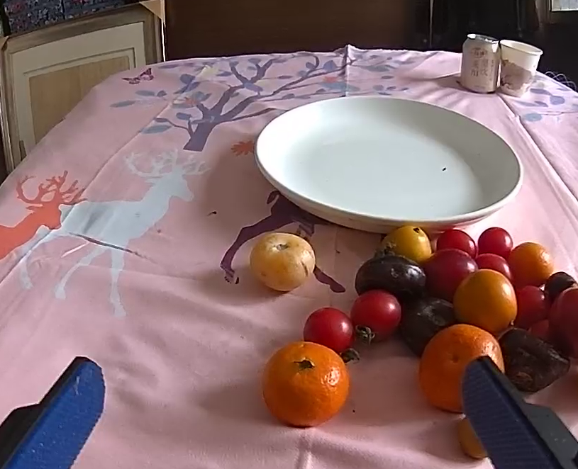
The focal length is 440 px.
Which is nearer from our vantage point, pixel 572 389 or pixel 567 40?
pixel 572 389

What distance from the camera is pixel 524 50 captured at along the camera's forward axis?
618mm

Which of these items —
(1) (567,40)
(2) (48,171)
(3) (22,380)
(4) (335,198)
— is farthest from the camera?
(1) (567,40)

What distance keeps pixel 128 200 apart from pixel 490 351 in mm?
341

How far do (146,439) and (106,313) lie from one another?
0.356ft

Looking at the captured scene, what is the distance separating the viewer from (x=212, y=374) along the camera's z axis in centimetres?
24.5

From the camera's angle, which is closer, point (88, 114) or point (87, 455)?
point (87, 455)

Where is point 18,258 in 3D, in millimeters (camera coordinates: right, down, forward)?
(-235, 20, 327)

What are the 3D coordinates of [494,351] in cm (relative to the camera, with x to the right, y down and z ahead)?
(10.7, 6.0, 20.4)

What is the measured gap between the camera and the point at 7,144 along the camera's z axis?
1358 mm

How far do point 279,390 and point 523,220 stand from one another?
0.940 feet

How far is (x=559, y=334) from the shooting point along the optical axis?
207mm

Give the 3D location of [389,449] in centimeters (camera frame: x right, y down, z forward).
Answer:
(5.0, 10.5, 19.2)

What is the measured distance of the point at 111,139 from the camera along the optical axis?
51.6 cm

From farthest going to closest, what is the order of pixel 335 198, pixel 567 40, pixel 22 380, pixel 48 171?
1. pixel 567 40
2. pixel 48 171
3. pixel 335 198
4. pixel 22 380

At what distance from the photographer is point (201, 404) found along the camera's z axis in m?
0.226

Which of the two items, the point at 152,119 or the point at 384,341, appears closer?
the point at 384,341

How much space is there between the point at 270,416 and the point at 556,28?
1572 mm

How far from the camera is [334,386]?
0.205 m

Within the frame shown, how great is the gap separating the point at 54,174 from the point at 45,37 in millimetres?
1160

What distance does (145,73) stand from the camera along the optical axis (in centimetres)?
77.3

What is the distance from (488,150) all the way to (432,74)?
0.342m

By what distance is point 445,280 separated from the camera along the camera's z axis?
27.0cm
